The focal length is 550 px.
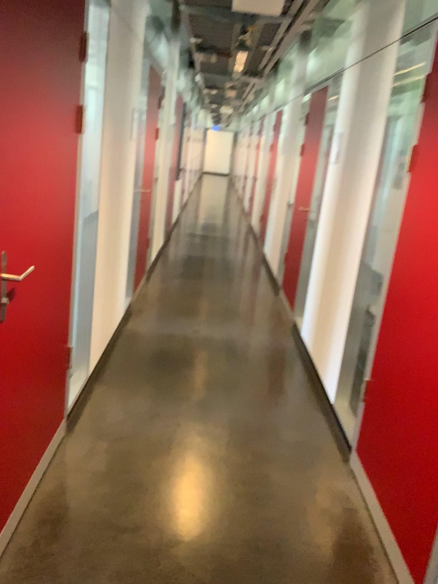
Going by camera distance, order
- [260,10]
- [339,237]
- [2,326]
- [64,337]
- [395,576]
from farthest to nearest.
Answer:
1. [339,237]
2. [260,10]
3. [64,337]
4. [395,576]
5. [2,326]

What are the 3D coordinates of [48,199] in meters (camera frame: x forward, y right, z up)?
(1.99, -0.63, 0.34)

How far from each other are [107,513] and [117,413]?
2.74ft

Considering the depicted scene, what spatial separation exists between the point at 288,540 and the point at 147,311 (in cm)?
288

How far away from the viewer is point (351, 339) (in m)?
3.23

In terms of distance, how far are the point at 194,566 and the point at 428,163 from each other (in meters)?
1.81

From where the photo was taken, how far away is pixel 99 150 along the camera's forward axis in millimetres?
2837

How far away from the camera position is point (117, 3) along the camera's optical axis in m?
2.92

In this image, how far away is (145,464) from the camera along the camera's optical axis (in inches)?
103

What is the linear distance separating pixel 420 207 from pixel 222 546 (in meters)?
1.58

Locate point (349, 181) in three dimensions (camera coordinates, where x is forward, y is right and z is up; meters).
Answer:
(3.58, 0.86, 0.73)

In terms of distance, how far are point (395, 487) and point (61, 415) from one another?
1.51 meters

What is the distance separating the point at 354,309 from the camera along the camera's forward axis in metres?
3.21

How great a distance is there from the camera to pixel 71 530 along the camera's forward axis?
84.2 inches

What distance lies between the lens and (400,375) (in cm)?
234

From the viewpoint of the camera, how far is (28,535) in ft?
6.88

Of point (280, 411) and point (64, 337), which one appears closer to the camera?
point (64, 337)

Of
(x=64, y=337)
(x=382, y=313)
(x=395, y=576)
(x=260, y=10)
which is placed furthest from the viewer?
(x=260, y=10)

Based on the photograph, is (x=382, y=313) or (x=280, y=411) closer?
(x=382, y=313)

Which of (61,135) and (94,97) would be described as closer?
(61,135)

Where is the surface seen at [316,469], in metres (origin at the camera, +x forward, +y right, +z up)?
(2.77, 0.49, -0.89)

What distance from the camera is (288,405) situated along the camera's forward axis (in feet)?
11.2

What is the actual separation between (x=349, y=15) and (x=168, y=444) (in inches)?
129
